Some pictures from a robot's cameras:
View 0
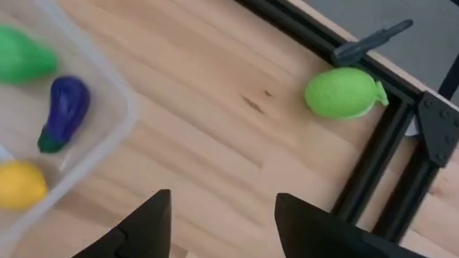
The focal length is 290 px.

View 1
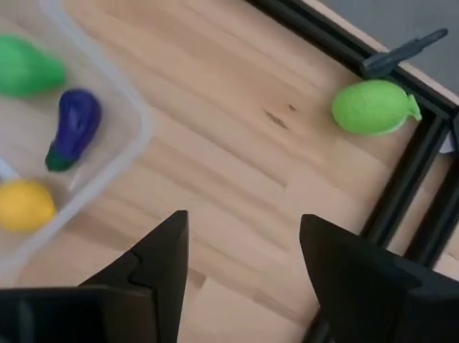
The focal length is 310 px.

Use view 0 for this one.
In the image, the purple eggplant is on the left.
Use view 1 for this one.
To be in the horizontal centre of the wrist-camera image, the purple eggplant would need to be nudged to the right.
